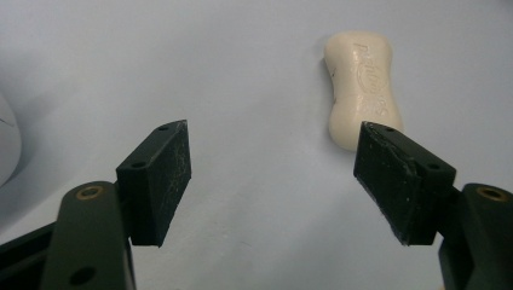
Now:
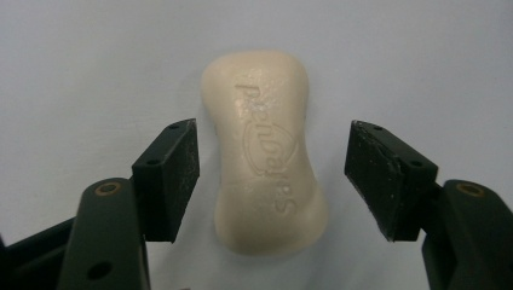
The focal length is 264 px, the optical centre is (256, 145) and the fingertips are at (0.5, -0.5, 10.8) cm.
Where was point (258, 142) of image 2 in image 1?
[366, 74]
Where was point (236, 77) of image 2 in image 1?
[354, 39]
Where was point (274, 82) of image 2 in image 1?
[376, 45]
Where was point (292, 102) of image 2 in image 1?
[386, 57]
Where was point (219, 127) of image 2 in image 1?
[339, 66]
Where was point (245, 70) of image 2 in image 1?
[358, 37]
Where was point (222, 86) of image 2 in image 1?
[344, 43]
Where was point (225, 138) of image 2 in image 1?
[345, 71]
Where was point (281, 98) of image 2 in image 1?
[379, 54]
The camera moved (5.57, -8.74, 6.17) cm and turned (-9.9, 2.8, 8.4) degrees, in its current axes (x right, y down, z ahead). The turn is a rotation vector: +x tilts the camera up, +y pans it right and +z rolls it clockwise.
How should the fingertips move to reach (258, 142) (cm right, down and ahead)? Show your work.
In image 1: (366, 74)
Lens distortion: small
Without the rotation = (366, 74) rotated by (9.9, -2.8, -8.4) degrees = (343, 9)
Parallax in y = 9 - 142 = -133 px
Pixels from centre = 9 - 145 = -136 px
Depth = (focal length * move down - pixels from centre * move ahead) / parallax = (264 * (-8.74) - (-136) * 6.17) / (-133) = (-2307.36 - (-839.12)) / (-133) = -1468.24 / (-133) = 11.0 cm
Right of the camera = (x - centre x) * depth / focal length = (258 - 256) * 11.0 / 264 = 0.1 cm
Down from the camera = (y - centre y) * depth / focal length = (142 - 145) * 11.0 / 264 = -0.1 cm
Offset = (right, down, depth) - fingertips = (0.1, -0.1, 11.0) - (0.5, -0.5, 10.8) = (-0.4, 0.4, 0.2) cm
Between the fingers? yes
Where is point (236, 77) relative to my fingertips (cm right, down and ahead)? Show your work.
In image 1: (354, 39)
Lens distortion: small
Without the rotation = (354, 39) rotated by (9.9, -2.8, -8.4) degrees = (327, -30)
Parallax in y = -30 - 77 = -107 px
Pixels from centre = -30 - 145 = -175 px
Depth = (focal length * move down - pixels from centre * move ahead) / parallax = (264 * (-8.74) - (-175) * 6.17) / (-107) = (-2307.36 - (-1079.75)) / (-107) = -1227.61 / (-107) = 11.5 cm
Right of the camera = (x - centre x) * depth / focal length = (236 - 256) * 11.5 / 264 = -0.9 cm
Down from the camera = (y - centre y) * depth / focal length = (77 - 145) * 11.5 / 264 = -3.0 cm
Offset = (right, down, depth) - fingertips = (-0.9, -3.0, 11.5) - (0.5, -0.5, 10.8) = (-1.4, -2.5, 0.7) cm
Between the fingers? no
